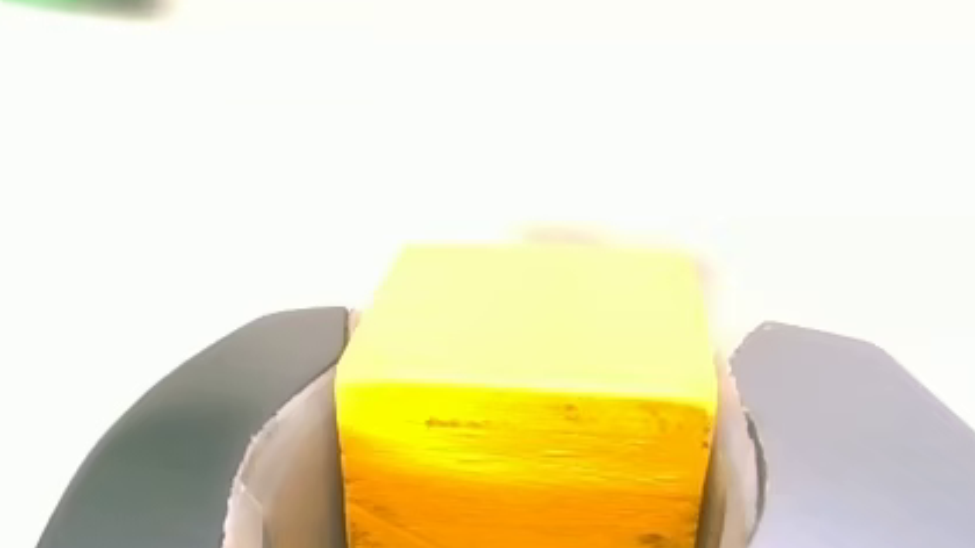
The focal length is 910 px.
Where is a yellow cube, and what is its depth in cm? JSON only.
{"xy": [530, 388], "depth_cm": 9.2}
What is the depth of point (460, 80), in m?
0.169
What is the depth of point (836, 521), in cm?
7.1
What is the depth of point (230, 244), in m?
0.192
